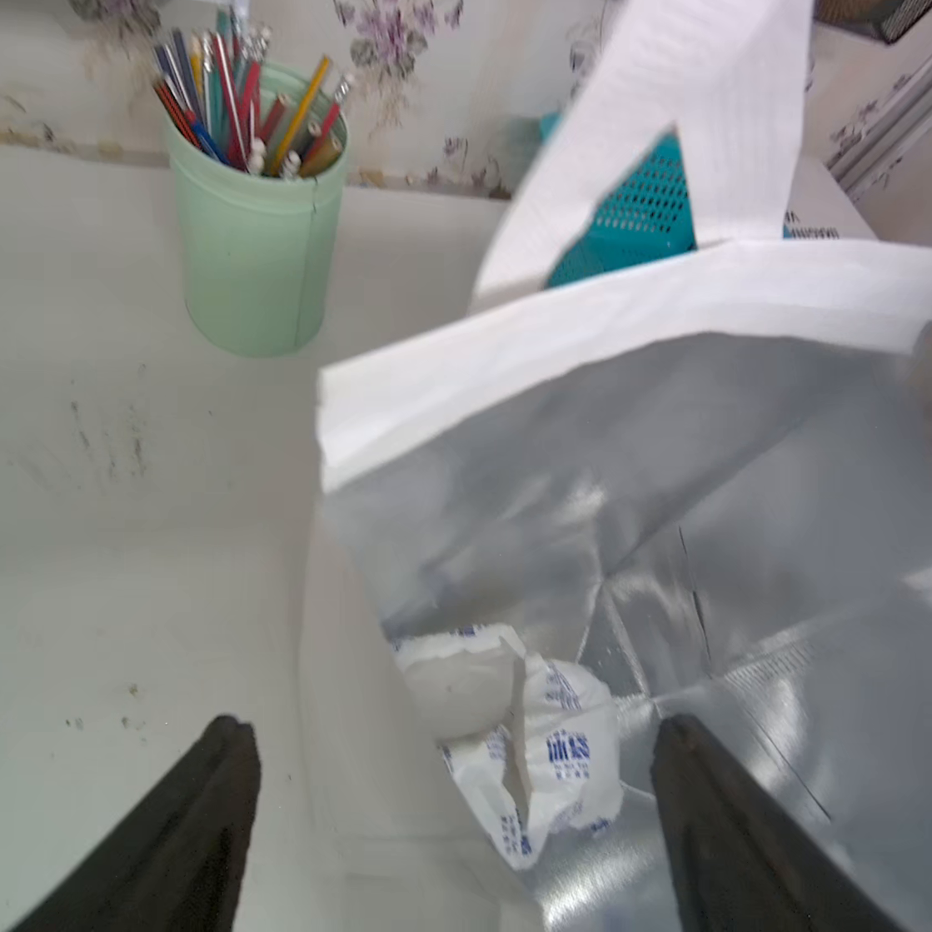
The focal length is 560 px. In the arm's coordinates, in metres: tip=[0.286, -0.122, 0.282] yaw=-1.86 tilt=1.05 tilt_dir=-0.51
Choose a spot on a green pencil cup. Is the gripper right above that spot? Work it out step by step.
Green pencil cup: pixel (256, 226)
Spot straight below the gripper: (293, 772)
Error right in the picture ≈ -0.070 m
Error up in the picture ≈ 0.258 m
Picture right, in the arm's axes = (cos(yaw), sin(yaw)) = (cos(-1.86), sin(-1.86)) = (-0.285, -0.958)
Picture up, in the arm's axes = (-sin(yaw), cos(yaw)) = (0.958, -0.285)
Move = error right × picture right + error up × picture up = -0.070 × (-0.285, -0.958) + 0.258 × (0.958, -0.285) = (0.267, -0.006) m
Target = tip + move = (0.286, -0.122) + (0.267, -0.006) = (0.553, -0.128) m
Length of the move = √(0.267² + (-0.006)²) = 0.267 m
Lined up (within 0.02 m)? 0.267 ≥ 0.02, so no
